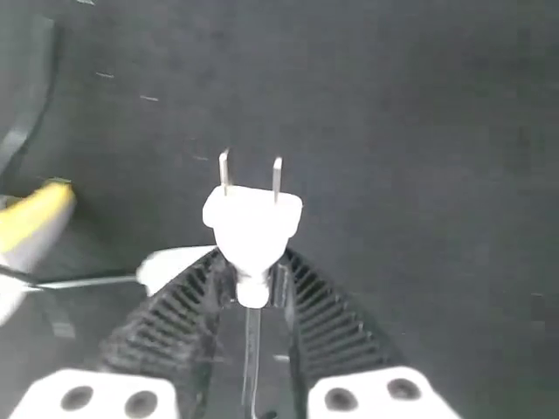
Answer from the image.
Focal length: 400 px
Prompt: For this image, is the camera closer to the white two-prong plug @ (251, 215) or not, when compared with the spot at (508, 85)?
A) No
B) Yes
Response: B

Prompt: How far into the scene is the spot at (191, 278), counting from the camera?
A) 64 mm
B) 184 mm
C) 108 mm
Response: C

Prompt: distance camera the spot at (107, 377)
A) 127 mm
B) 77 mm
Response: B

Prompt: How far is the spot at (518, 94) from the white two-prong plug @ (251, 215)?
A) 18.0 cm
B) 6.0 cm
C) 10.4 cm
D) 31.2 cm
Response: A

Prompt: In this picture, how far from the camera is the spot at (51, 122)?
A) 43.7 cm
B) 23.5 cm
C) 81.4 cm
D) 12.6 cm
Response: B

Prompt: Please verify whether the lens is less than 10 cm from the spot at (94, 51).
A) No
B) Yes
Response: A

